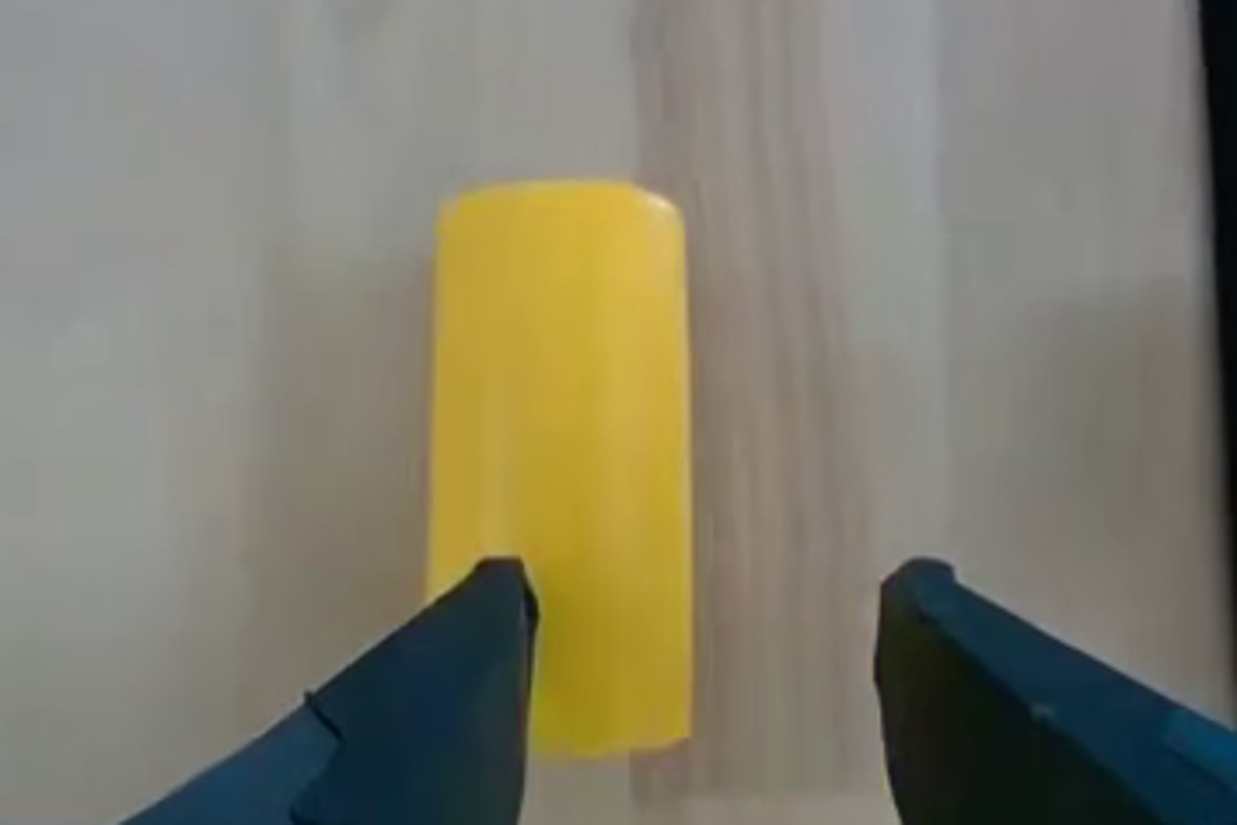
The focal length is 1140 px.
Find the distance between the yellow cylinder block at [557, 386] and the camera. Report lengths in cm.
12.4 centimetres
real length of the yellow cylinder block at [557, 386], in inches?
2.5 inches
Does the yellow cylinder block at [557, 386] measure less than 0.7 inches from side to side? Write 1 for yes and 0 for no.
0
